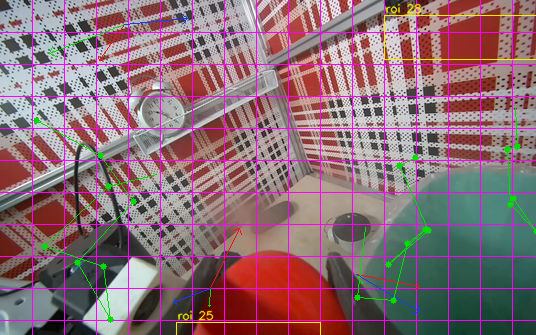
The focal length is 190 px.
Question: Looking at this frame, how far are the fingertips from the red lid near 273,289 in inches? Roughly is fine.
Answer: 1 inch

